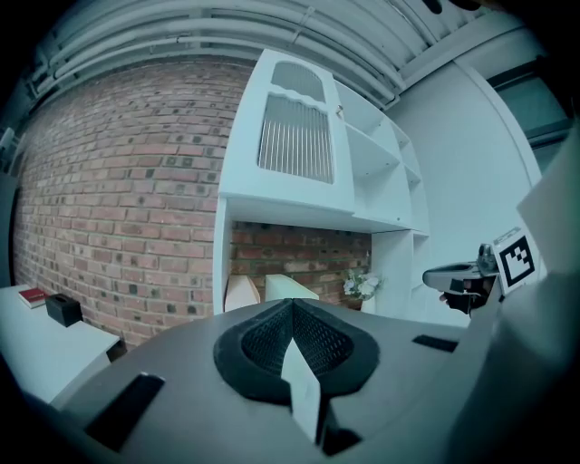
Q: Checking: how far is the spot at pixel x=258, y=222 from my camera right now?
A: around 539 mm
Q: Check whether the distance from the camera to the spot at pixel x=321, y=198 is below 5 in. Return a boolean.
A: false
